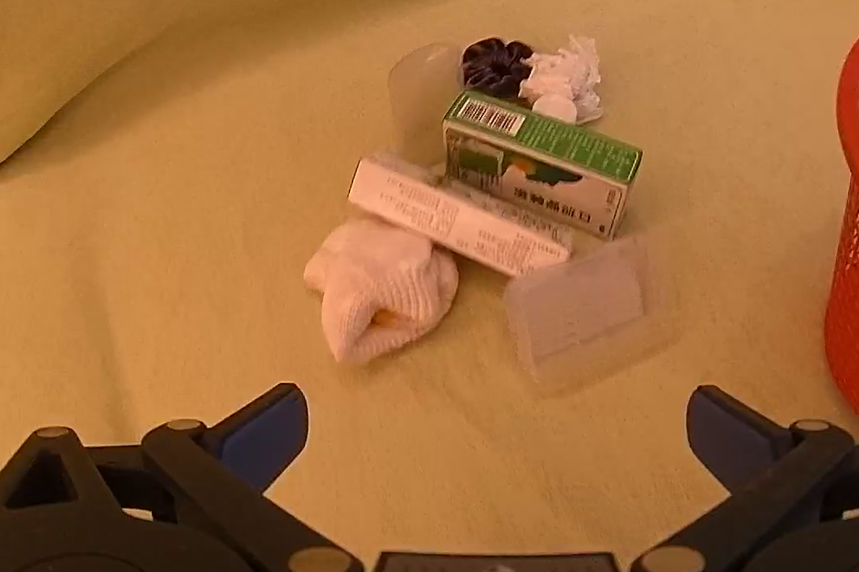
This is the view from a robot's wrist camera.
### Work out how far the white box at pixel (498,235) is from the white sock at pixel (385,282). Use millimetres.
62 mm

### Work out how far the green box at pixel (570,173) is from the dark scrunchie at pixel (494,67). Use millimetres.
117 mm

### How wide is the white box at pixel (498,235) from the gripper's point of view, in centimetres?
2.9 cm

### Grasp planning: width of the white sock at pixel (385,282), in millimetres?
73 mm

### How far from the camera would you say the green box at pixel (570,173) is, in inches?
12.5 in

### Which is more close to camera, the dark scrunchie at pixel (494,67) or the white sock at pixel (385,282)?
the white sock

